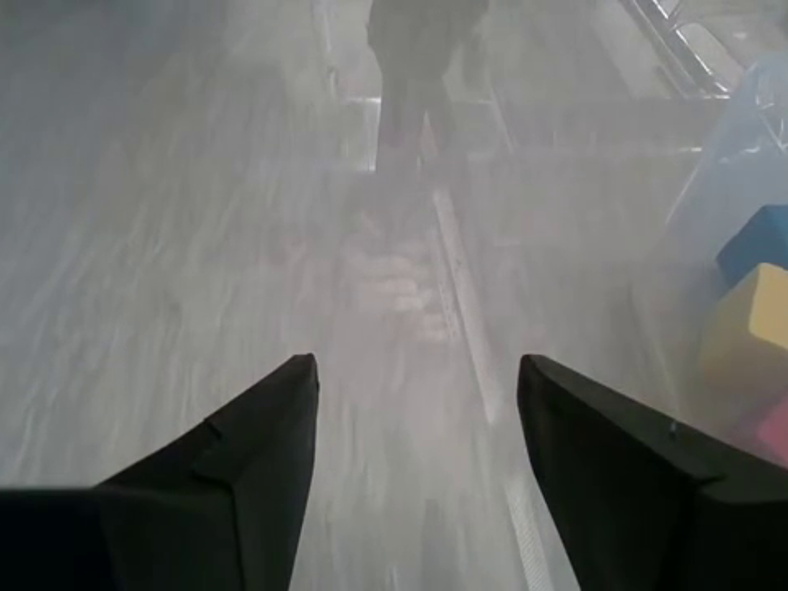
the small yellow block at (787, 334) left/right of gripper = Right
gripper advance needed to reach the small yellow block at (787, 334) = 4.0cm
